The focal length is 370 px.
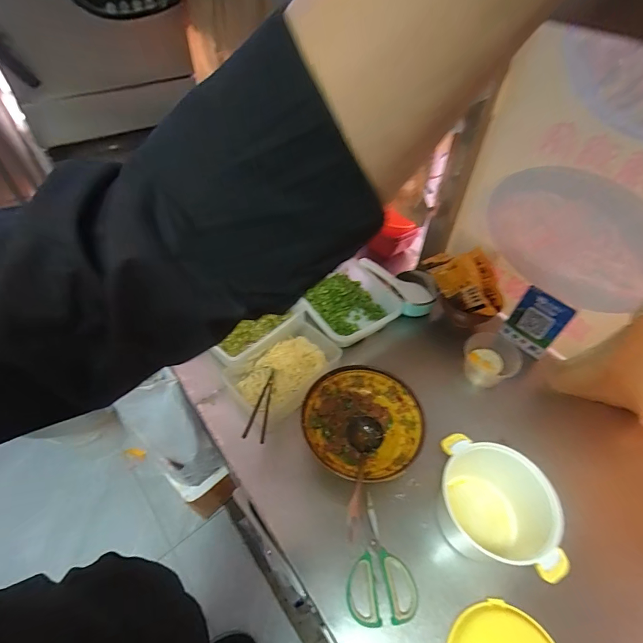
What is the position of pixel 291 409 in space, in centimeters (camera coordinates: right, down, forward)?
(-6.3, 18.4, 77.5)

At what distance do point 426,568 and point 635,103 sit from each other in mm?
818

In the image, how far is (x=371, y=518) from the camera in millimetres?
658

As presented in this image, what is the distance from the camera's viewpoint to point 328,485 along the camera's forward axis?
0.705 metres

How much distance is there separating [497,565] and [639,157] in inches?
28.28

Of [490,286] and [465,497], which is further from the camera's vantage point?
[490,286]

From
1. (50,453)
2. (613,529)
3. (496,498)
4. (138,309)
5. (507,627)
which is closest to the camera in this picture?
(138,309)

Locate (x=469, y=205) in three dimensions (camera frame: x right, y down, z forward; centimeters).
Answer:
(36.2, -28.3, 91.4)

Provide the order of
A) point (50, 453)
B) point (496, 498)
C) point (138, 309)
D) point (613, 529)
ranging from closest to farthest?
point (138, 309)
point (496, 498)
point (613, 529)
point (50, 453)

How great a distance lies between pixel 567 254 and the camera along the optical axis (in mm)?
778

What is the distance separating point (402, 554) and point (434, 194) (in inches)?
29.55

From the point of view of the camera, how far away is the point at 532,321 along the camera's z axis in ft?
2.854

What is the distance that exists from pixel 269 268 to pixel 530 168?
0.788m

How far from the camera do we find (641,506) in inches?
30.45

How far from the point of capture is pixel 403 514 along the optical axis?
0.659 meters

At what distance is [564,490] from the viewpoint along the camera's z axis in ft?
2.732

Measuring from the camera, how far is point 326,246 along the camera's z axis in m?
0.156

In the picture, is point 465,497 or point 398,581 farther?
point 465,497

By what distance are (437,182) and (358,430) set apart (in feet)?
1.915

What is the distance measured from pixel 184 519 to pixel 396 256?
3.811 feet

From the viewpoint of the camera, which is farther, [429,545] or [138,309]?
[429,545]

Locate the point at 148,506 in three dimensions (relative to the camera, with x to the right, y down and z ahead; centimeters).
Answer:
(-61.6, 65.9, 133.1)

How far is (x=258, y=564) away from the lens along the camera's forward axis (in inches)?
48.82
